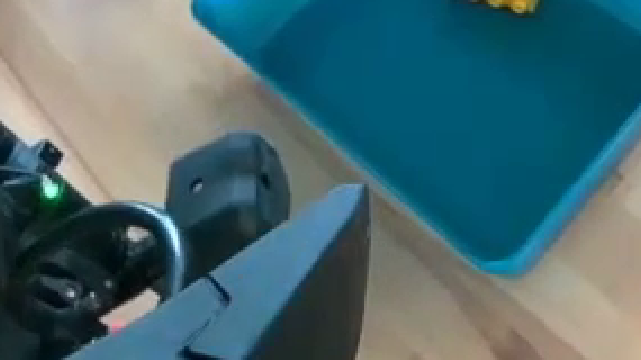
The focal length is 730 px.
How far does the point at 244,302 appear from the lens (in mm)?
74

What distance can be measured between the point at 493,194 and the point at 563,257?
0.052 meters

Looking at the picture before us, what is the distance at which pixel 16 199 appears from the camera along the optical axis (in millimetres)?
287

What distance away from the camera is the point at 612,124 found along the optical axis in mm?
393

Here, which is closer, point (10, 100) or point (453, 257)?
point (453, 257)

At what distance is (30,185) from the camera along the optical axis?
293mm

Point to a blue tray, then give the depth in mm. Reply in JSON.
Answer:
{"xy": [453, 82], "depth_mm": 441}

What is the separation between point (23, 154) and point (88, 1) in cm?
30.1

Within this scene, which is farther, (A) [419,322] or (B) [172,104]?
(B) [172,104]

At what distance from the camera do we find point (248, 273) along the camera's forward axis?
81 millimetres

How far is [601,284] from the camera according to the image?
1.213 feet

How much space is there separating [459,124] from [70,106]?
274 mm

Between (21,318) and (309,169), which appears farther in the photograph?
(309,169)

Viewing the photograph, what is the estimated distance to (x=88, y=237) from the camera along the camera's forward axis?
0.305 m

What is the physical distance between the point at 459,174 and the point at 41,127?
296 millimetres

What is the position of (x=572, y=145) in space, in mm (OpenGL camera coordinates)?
(142, 19, -399)

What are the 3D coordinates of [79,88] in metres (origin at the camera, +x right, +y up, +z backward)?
(-0.162, 0.065, -0.545)

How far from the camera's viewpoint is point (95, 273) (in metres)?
0.308
